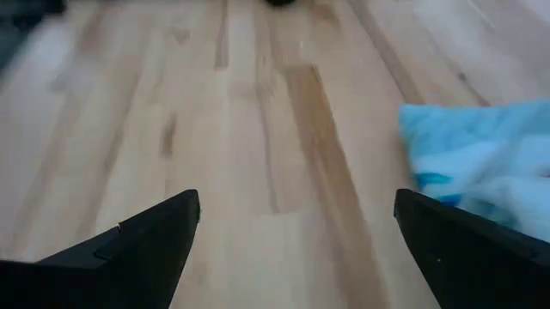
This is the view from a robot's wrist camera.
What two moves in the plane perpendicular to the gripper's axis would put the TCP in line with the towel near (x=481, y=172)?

Right 5.4 in, then down 1.0 in.

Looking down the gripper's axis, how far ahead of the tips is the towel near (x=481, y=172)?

Roughly 3.4 in.

